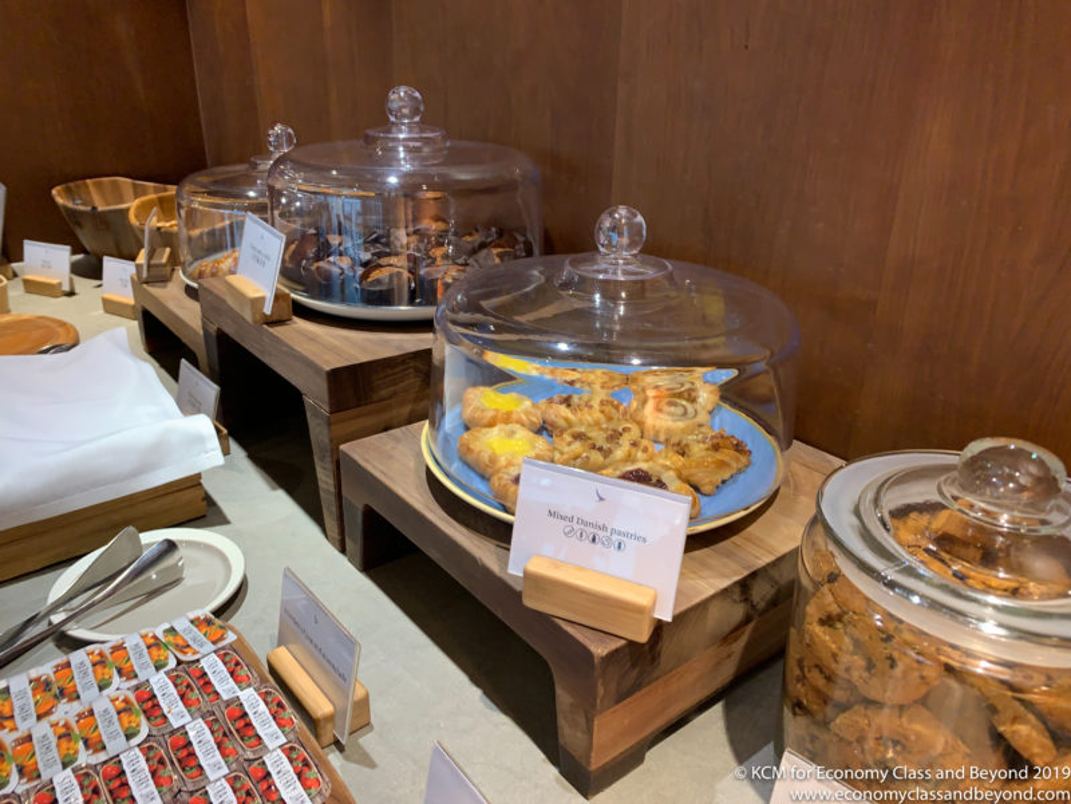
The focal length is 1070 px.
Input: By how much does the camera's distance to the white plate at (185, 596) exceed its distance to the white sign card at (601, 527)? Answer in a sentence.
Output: It's 20.0 cm deeper.
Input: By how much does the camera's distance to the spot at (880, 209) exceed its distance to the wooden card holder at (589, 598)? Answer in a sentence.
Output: It's 15.5 cm deeper.
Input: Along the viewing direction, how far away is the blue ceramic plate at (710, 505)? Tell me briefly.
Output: About 78.3 cm from the camera.
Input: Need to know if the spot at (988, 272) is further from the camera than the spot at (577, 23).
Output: No
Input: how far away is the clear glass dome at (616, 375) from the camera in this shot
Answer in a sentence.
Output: It's 78.3 cm away.
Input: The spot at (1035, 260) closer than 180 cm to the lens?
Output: Yes
